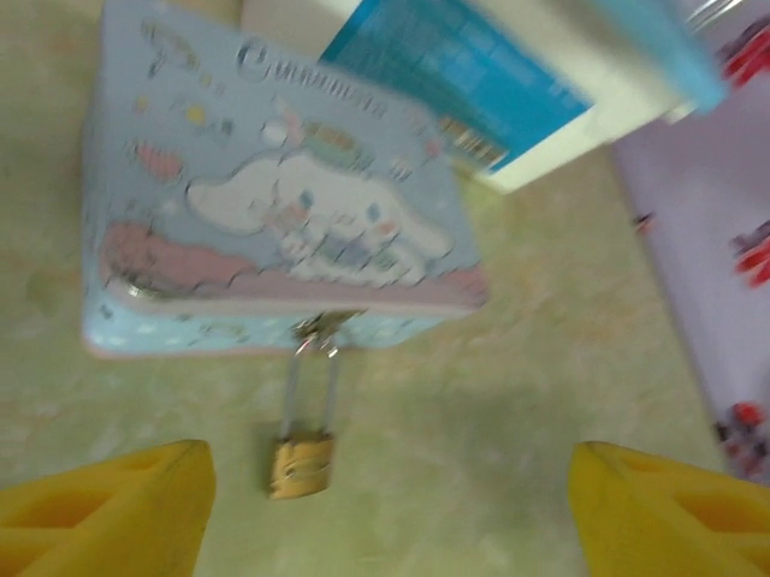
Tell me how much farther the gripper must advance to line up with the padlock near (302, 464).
Around 7.5 cm.
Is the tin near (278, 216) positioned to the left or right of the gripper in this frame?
Left.
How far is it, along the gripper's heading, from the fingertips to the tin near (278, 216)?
Around 10.2 cm.
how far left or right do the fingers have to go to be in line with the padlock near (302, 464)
3.9 cm to the left.
